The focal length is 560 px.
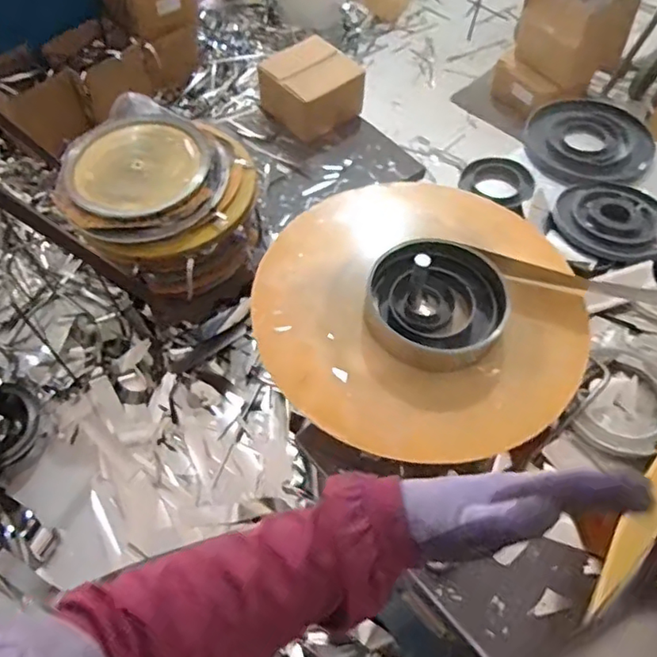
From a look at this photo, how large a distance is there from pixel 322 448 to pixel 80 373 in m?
1.08

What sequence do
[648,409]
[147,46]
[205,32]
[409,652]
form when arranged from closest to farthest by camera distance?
[648,409]
[409,652]
[147,46]
[205,32]

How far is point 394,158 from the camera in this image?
167.1cm

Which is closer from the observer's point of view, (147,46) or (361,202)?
(361,202)

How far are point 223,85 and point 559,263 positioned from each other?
1.75 meters

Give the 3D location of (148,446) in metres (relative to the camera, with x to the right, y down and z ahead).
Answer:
(-0.461, 0.301, 1.416)

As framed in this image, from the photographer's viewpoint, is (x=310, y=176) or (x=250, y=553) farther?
(x=310, y=176)

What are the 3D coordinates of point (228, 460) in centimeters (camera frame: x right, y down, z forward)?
(-24.8, 32.3, 138.5)

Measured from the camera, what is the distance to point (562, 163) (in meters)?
0.87

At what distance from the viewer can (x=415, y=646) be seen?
1.17 meters

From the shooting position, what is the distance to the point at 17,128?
1804 millimetres

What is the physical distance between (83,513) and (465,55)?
2112mm

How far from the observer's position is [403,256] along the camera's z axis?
68.4cm

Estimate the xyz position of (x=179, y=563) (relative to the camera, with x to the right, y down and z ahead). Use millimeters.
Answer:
(-96, 151, 362)

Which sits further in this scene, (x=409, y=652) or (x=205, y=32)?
(x=205, y=32)

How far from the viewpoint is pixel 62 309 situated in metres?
1.64

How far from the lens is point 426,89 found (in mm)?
2095

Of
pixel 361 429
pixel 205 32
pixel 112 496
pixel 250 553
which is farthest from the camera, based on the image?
pixel 205 32

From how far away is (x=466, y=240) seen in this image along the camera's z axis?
75.2 centimetres

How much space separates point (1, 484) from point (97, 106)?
1289 mm

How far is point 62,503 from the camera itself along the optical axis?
4.466ft

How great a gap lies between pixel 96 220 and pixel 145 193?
12.5 centimetres

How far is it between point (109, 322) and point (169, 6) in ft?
3.66
